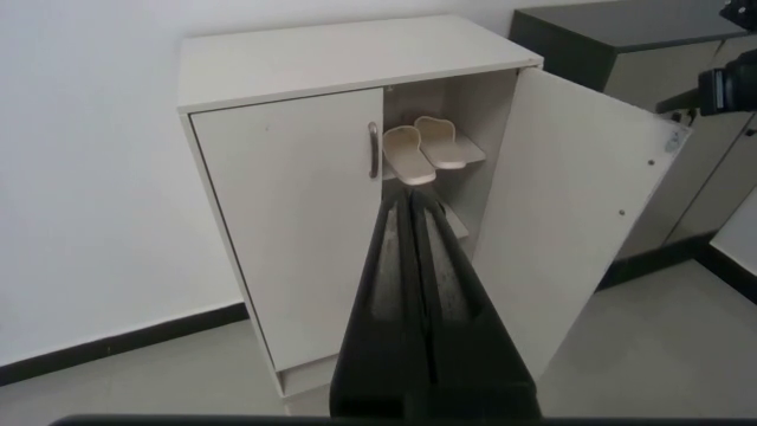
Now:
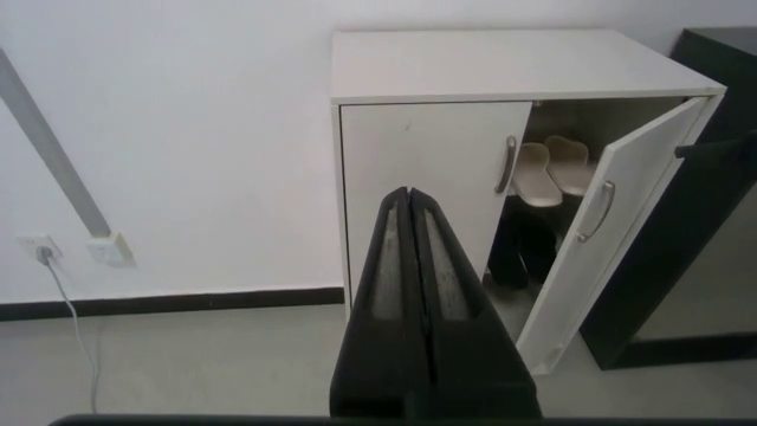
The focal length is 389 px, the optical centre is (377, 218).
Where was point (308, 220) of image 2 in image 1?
[201, 238]
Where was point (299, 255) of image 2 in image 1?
[201, 275]
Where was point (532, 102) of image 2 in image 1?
[383, 88]
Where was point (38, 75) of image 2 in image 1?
out of view
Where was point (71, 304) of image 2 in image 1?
out of view
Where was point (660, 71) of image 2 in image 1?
[492, 48]
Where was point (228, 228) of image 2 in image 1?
[112, 263]
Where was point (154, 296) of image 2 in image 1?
[35, 356]
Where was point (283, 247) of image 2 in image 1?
[180, 271]
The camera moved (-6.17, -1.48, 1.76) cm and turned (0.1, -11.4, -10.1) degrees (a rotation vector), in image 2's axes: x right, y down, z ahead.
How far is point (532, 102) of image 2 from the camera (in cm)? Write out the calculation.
Match in image 1: (383, 88)
Lens distortion: small
Corrected for the turn = (383, 88) rotated by (-0.1, 11.4, 10.1) degrees = (485, 95)
Disparity in x = 485 - 532 = -47 px
Pixels from centre = 485 - 377 = 108 px
Depth = (focal length * move right - pixels from centre * move ahead) / disparity = (389 * (-6.17) - 108 * 1.76) / (-47) = (-2400.13 - 190.08) / (-47) = -2590.21 / (-47) = 55.1 cm
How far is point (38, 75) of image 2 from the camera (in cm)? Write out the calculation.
Match in image 1: out of view, so can't triangulate
Depth: about 74.8 cm
